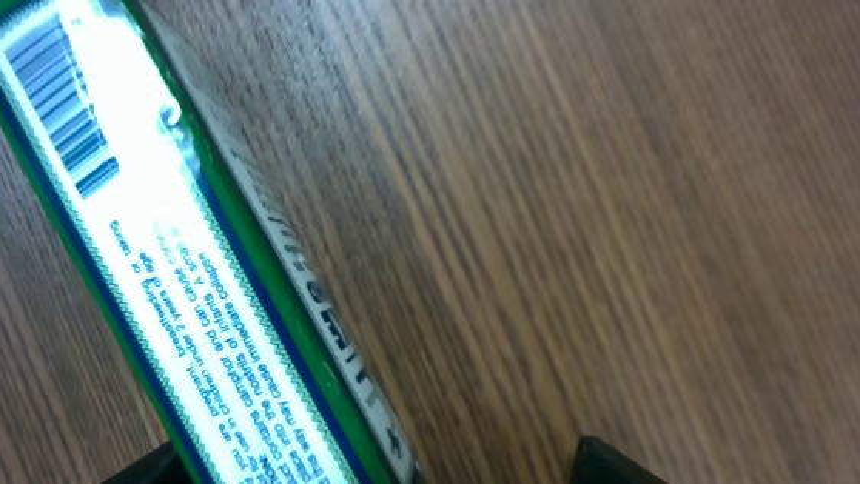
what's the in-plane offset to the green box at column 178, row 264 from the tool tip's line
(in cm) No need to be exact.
3 centimeters to the left; 5 centimeters up
